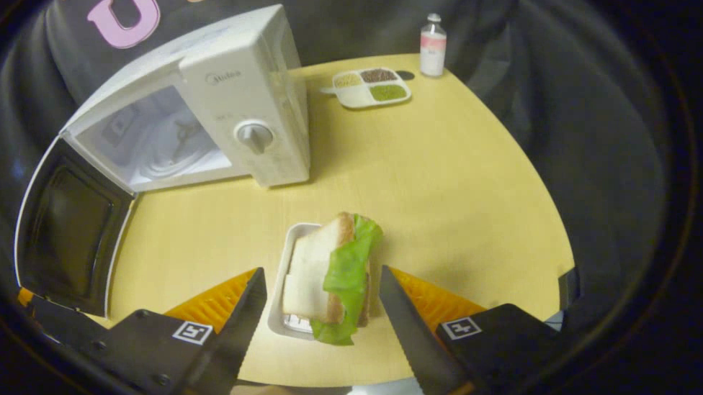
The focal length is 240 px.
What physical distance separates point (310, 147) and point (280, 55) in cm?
19.2

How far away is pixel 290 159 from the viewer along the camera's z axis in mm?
285

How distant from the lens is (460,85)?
0.463 metres

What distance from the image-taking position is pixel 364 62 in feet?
1.778

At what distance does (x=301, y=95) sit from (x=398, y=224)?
11.25 inches

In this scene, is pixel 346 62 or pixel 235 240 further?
pixel 346 62

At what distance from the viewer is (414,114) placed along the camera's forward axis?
16.20 inches

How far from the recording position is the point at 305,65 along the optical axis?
54.9 centimetres

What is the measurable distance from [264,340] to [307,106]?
0.457 m

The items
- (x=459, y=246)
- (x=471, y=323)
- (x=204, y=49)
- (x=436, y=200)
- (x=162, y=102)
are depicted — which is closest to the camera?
(x=471, y=323)

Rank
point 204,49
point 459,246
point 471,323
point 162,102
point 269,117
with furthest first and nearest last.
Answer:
point 162,102
point 459,246
point 269,117
point 204,49
point 471,323

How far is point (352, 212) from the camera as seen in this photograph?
1.044 ft

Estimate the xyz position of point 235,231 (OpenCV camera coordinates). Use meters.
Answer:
(-0.171, 0.061, 0.313)

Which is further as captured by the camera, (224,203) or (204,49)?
(224,203)

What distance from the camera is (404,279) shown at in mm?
133

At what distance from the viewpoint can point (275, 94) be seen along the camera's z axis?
0.194 metres

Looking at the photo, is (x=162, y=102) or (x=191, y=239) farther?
(x=162, y=102)

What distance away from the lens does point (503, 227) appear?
282mm

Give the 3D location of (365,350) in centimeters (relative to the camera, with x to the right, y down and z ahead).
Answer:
(2.5, 20.7, 21.7)

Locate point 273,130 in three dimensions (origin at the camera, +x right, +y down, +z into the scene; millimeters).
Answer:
(-84, -82, 233)

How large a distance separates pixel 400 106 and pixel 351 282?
0.396 metres

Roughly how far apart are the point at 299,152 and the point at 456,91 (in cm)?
41.2

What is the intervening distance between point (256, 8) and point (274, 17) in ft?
1.045
